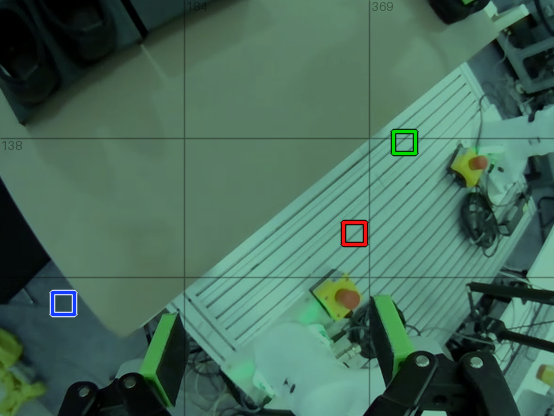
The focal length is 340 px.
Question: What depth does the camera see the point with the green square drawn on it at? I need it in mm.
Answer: around 781 millimeters

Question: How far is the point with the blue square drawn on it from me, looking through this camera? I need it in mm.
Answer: around 1185 millimeters

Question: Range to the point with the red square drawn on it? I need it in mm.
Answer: around 734 millimeters

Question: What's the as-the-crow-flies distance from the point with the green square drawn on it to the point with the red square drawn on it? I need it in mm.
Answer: around 261 millimeters

